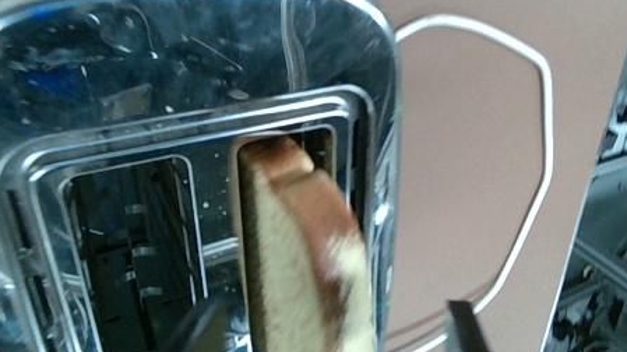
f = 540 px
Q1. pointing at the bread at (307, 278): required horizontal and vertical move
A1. Left 11 mm; up 9 mm.

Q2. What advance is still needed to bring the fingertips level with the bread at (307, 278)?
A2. 13 mm.

